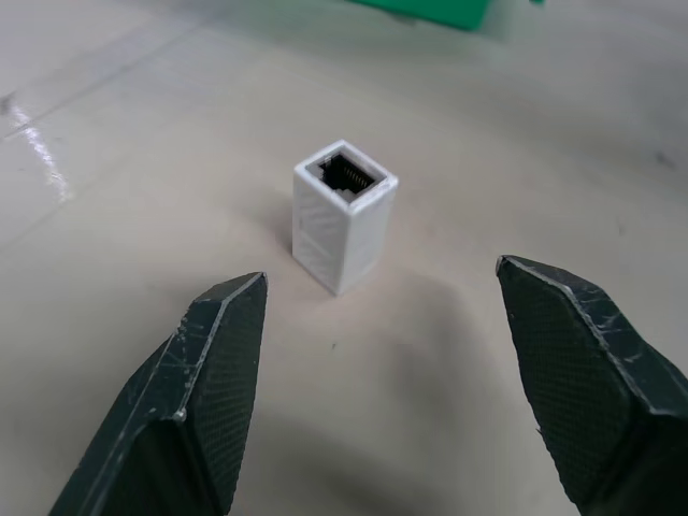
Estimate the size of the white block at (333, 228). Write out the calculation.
Actual size ≈ 3.7 cm
Edges: (321, 282), (353, 146)
Size in pixels = sqrt((353 - 321)^2 + (282 - 146)^2) = 140 px
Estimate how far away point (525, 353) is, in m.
0.090
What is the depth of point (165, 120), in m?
0.156
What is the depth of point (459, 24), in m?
0.212
